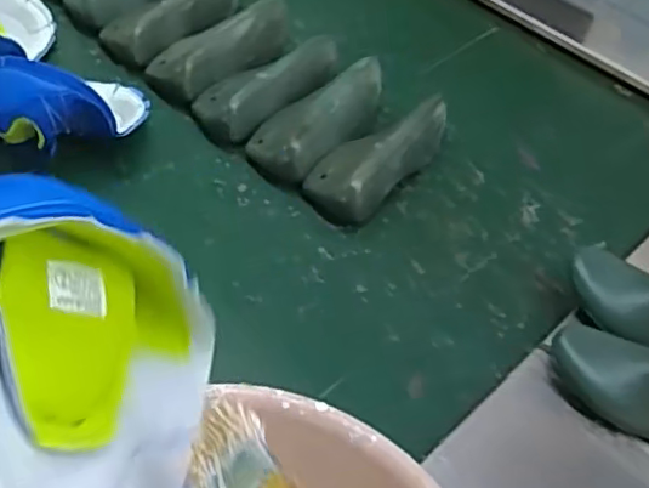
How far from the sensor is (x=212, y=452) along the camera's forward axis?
30.9cm

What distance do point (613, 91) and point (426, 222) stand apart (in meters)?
0.40

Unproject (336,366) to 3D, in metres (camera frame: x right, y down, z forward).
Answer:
(0.009, 0.118, 0.687)

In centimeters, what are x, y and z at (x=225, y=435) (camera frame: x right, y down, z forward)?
(-4.4, 8.5, 31.0)

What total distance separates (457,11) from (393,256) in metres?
0.54

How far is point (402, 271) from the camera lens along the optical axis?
0.79 m

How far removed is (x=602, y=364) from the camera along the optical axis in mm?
678

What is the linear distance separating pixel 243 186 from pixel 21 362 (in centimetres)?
54.6

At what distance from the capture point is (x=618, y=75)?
3.614ft

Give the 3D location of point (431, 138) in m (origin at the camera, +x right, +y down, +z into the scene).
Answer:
(0.120, -0.120, 0.878)

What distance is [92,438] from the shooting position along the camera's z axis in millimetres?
321

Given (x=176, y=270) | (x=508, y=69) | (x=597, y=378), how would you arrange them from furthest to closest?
(x=508, y=69) → (x=597, y=378) → (x=176, y=270)

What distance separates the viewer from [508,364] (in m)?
0.71

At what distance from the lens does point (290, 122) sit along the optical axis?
86.1 cm

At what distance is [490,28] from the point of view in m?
1.14

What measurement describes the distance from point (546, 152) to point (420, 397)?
1.374 ft

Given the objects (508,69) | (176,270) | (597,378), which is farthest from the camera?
(508,69)

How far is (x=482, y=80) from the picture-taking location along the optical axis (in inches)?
41.14

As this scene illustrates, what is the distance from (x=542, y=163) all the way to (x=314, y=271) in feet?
1.15

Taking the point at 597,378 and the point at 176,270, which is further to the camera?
the point at 597,378

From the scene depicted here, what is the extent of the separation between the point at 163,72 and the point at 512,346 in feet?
1.74

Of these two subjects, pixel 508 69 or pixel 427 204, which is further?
pixel 508 69
